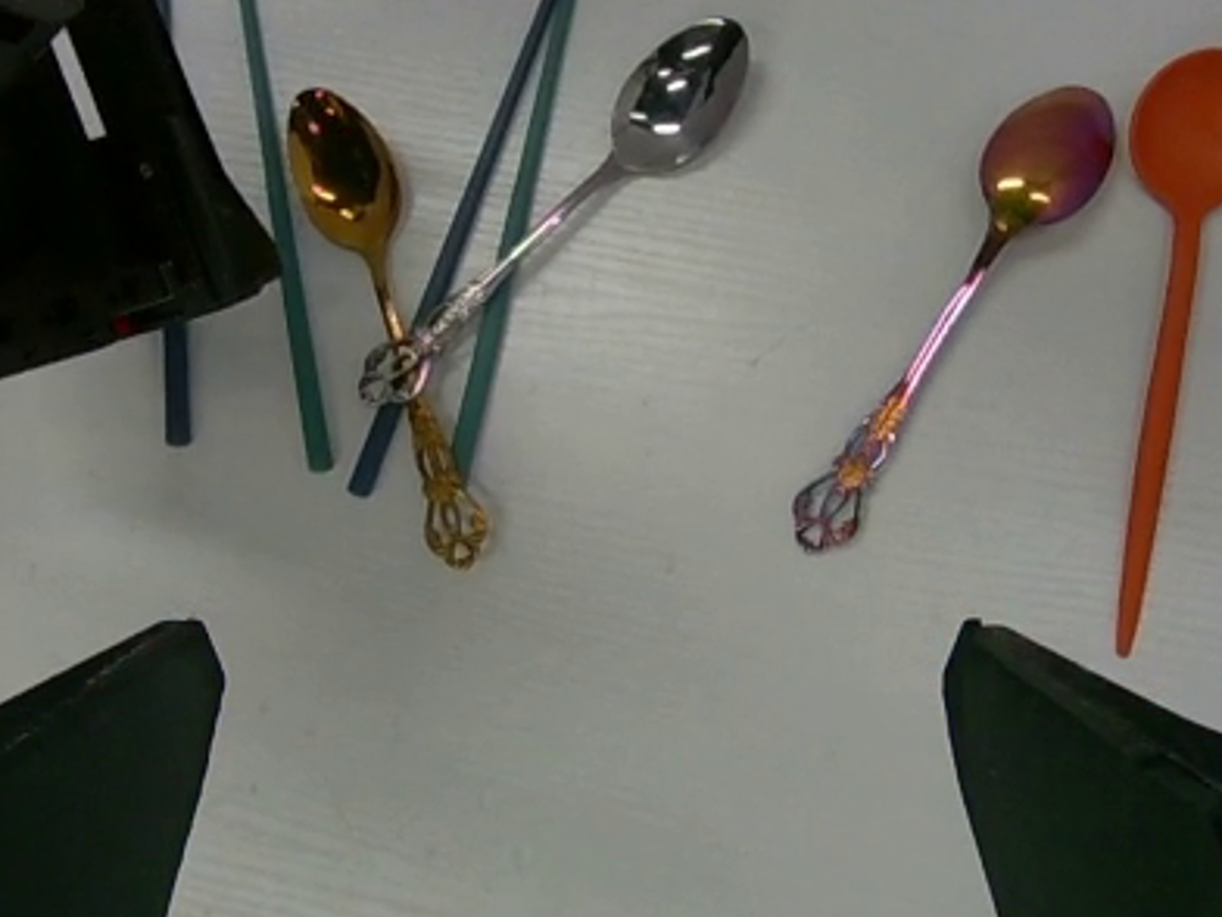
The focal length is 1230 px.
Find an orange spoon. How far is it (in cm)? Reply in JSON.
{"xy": [1211, 110], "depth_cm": 34.8}
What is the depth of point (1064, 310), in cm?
36.4
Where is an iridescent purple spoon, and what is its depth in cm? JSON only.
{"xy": [1052, 154], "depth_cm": 35.5}
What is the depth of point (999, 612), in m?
0.36
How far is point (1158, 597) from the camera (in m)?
0.35
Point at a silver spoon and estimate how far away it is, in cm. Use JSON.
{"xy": [678, 101], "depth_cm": 37.5}
